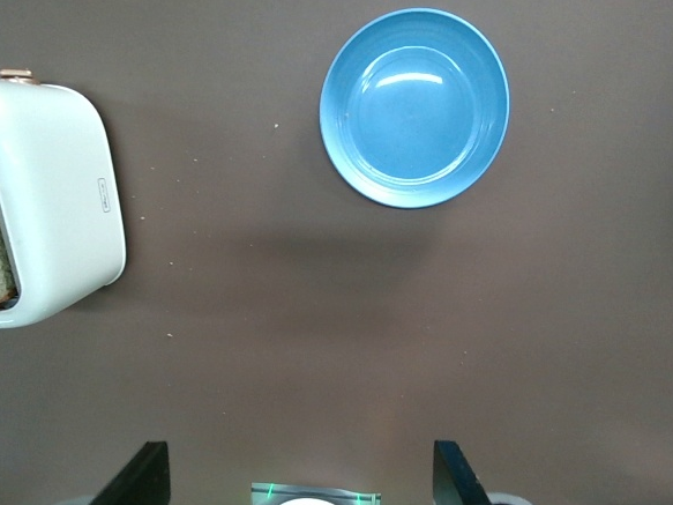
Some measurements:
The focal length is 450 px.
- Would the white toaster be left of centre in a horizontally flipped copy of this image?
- no
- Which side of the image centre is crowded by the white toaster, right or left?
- left
